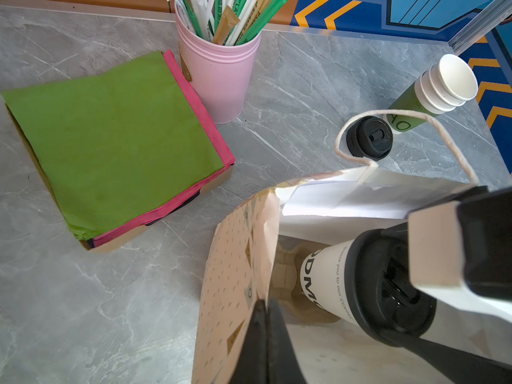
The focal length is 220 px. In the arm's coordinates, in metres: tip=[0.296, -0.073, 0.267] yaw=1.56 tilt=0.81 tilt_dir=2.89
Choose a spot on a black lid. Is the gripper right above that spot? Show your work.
Black lid: at (369, 133)
Where the gripper would land: (222, 277)
Offset right in the picture ~ 0.270 m
Offset up in the picture ~ 0.247 m
Picture right, in the arm's axes = (cos(yaw), sin(yaw)) = (cos(1.56), sin(1.56)) = (0.011, 1.000)
Picture up, in the arm's axes = (-sin(yaw), cos(yaw)) = (-1.000, 0.011)
Move = offset right * picture right + offset up * picture up = 0.270 * (0.011, 1.000) + 0.247 * (-1.000, 0.011) = (-0.244, 0.273) m
Target = tip + move = (0.296, -0.073) + (-0.244, 0.273) = (0.052, 0.200) m
Length of the move = sqrt((-0.244)**2 + 0.273**2) = 0.366 m
Lined up (within 0.02 m)? 0.366 >= 0.02, so no
